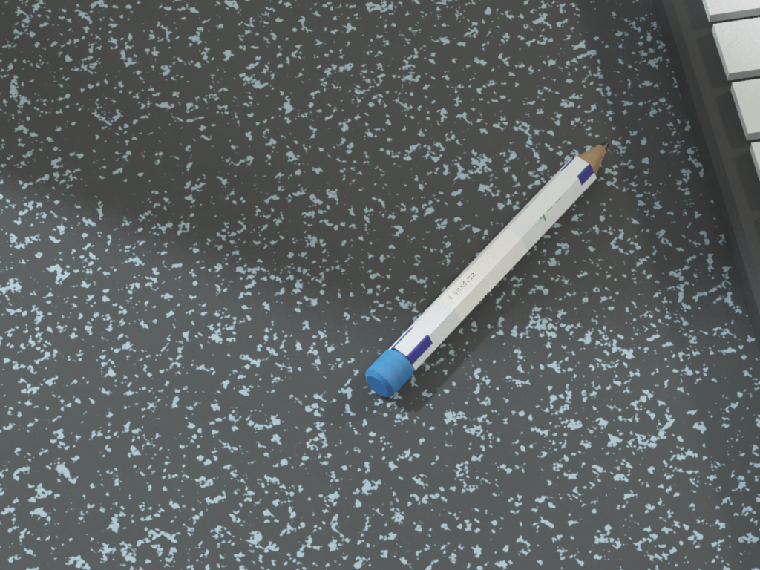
In this image, the depth of the pencil located at (484, 273) is roughly 69 cm.
In the real scene, pixel (755, 40) and the pencil located at (484, 273) are separated by 10 cm, point to point.
The estimated depth of pixel (758, 88) from the camera is 71 cm.
Relative to the camera, pixel (197, 14) sits at a depth of 74 cm.
In camera coordinates, pixel (718, 93) has a depth of 71 cm.
The distance from the camera to pixel (554, 180) is 70 cm.
Relative to the camera, pixel (491, 196) sits at a depth of 71 cm.
The camera sees pixel (446, 329) at a depth of 68 cm.
